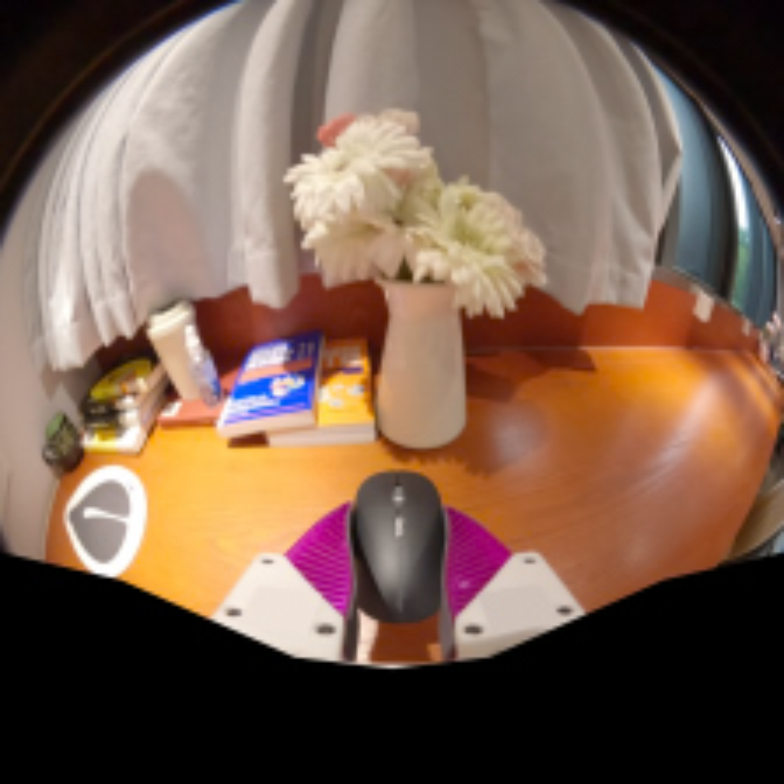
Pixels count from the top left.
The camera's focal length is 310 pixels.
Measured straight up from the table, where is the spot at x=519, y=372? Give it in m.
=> 0.000
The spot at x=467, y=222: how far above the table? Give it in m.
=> 0.281
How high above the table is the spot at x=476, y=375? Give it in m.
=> 0.000
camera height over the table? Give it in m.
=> 0.311
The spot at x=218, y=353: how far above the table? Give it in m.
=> 0.042
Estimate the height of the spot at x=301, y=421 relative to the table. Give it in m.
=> 0.048
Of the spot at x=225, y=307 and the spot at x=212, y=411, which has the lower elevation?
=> spot at x=212, y=411
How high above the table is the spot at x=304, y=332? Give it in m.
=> 0.062
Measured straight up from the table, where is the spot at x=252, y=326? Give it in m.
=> 0.088
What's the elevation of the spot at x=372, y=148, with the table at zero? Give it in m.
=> 0.344
